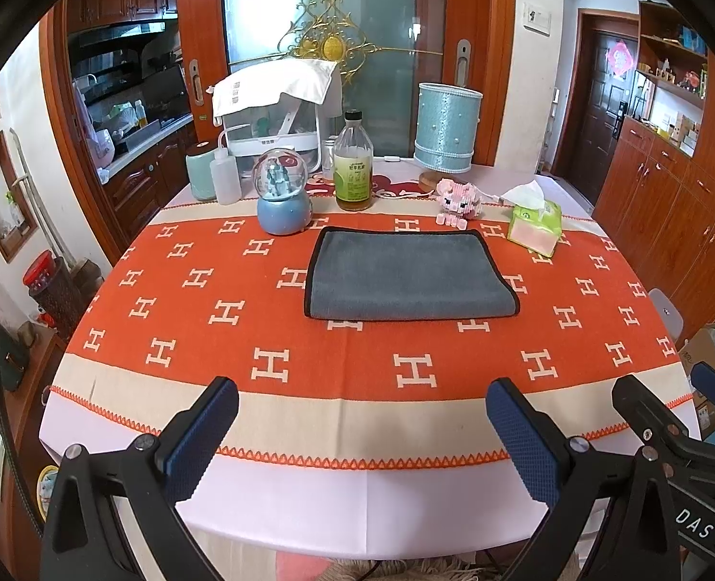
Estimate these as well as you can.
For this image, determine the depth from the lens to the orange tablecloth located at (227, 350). About 354 millimeters.
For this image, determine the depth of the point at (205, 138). About 775 millimeters.
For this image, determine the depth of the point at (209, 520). About 206 millimeters.
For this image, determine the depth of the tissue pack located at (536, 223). About 460 millimeters.
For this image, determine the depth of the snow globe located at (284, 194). About 482 millimeters.
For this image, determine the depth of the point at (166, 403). About 295 millimeters.
